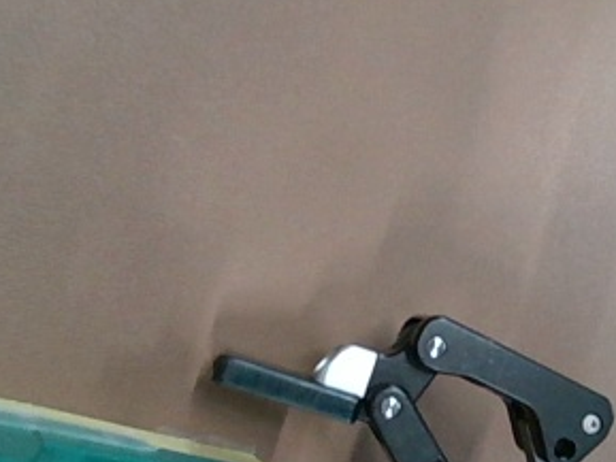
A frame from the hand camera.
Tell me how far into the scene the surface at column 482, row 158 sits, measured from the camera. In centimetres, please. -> Depth: 26.7 centimetres.
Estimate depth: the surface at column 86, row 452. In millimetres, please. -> The depth is 182 millimetres.
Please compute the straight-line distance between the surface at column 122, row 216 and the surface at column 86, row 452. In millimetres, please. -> 58 millimetres
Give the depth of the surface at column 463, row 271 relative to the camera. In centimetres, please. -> The camera is 26.8 centimetres from the surface at column 463, row 271.
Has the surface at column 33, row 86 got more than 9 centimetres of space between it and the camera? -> yes
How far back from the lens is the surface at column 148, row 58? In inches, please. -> Depth: 8.3 inches.
